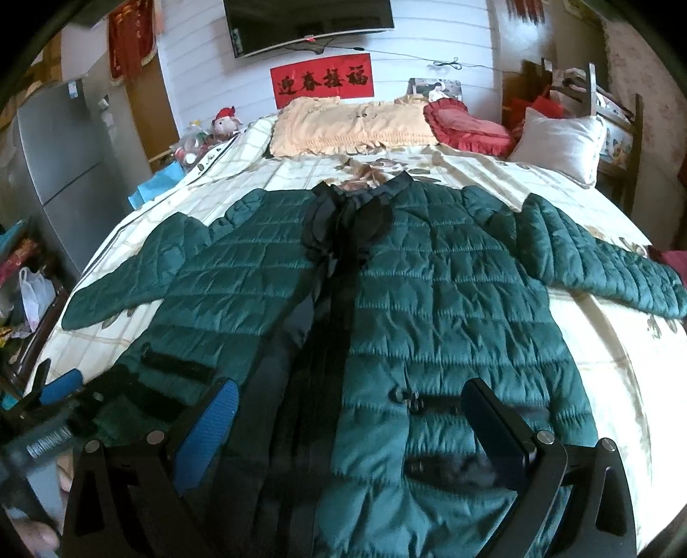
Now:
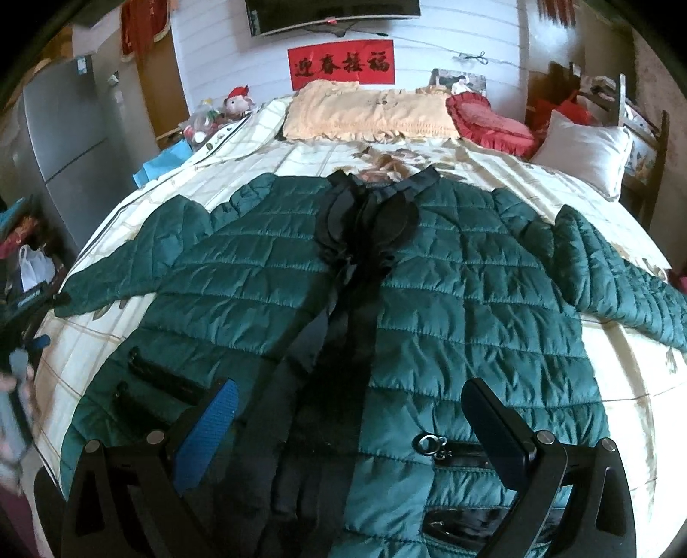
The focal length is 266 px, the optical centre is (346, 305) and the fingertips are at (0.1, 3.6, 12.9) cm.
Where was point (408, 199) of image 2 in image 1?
[384, 202]
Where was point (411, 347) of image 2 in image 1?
[384, 319]
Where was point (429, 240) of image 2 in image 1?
[402, 236]
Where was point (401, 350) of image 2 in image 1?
[375, 322]
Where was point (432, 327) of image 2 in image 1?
[402, 304]
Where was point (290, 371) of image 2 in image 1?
[283, 346]
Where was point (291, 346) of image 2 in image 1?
[283, 326]
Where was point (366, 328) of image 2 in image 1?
[345, 308]
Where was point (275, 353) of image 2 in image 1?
[270, 332]
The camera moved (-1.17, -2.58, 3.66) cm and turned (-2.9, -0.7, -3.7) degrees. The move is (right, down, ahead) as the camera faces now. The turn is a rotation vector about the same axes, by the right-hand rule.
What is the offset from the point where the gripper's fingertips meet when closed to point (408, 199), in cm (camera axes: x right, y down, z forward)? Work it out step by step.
Match in image 1: (384, 202)
Lens distortion: too large to triangulate
Depth by eye: about 31.4 cm
Right of the camera: about 8.0 cm
Down from the camera: about -13.5 cm
Offset = (right, down, depth) - fingertips = (8.0, -13.5, 31.4) - (0.1, 3.6, 12.9) = (7.9, -17.1, 18.5) cm
Is that point where the fingertips would close? no
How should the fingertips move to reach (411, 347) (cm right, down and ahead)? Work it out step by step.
Match in image 1: (384, 319)
Lens distortion: small
Without the rotation = (384, 319) rotated by (2.9, 0.7, 3.7) degrees = (387, 308)
Parallax in y = 308 - 347 = -39 px
Pixels from centre = 308 - 305 = 3 px
Depth = (focal length * move down - pixels from centre * move ahead) / parallax = (266 * (-2.58) - 3 * 3.66) / (-39) = (-686.28 - 10.98) / (-39) = -697.26 / (-39) = 17.9 cm
Right of the camera: about 4.6 cm
Down from the camera: about 2.9 cm
Offset = (right, down, depth) - fingertips = (4.6, 2.9, 17.9) - (0.1, 3.6, 12.9) = (4.5, -0.7, 5.0) cm
Is that point where the fingertips would close? no
